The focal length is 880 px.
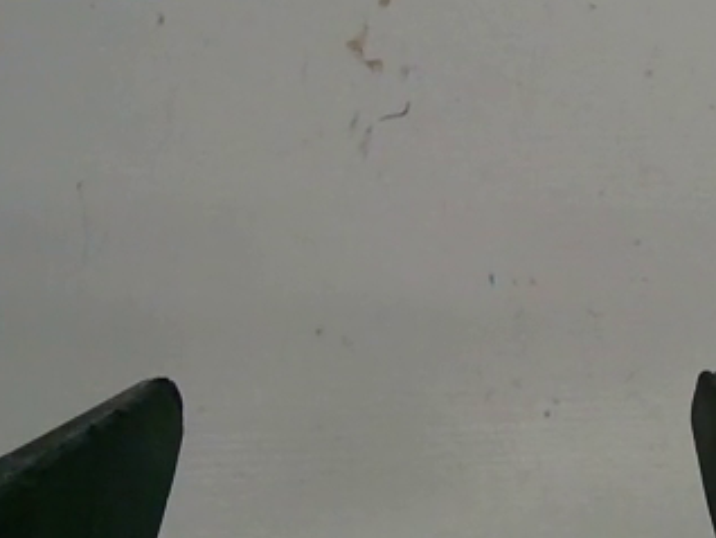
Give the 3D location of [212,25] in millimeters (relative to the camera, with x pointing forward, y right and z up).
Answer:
(427, -68, 116)

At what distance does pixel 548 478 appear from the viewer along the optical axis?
353mm

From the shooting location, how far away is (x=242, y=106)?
41.2 centimetres

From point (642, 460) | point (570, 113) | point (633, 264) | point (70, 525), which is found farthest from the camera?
point (570, 113)

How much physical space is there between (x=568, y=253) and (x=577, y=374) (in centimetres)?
5.5

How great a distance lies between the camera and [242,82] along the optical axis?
1.366 ft

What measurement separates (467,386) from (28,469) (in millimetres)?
273

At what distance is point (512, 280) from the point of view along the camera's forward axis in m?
0.38

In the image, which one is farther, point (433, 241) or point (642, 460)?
point (433, 241)

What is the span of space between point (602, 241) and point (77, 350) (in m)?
0.23

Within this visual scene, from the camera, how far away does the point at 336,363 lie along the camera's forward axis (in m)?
0.37

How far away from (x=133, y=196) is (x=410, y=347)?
138 millimetres

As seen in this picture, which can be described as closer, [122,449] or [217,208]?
[122,449]

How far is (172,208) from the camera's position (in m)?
0.40

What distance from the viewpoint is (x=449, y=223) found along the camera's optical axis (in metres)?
0.39

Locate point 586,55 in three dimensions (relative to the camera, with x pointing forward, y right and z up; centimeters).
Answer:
(41.8, 11.2, 10.5)

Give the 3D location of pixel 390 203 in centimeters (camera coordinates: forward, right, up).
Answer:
(39.5, 1.5, 2.9)

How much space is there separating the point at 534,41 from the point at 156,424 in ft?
1.09

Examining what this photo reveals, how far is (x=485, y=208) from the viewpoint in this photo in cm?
39.3

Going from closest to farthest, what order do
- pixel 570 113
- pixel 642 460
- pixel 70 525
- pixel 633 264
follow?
pixel 70 525, pixel 642 460, pixel 633 264, pixel 570 113

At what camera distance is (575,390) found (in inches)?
14.37

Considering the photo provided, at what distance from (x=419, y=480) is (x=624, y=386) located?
9.5cm

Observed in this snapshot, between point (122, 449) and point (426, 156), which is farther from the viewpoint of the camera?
point (426, 156)
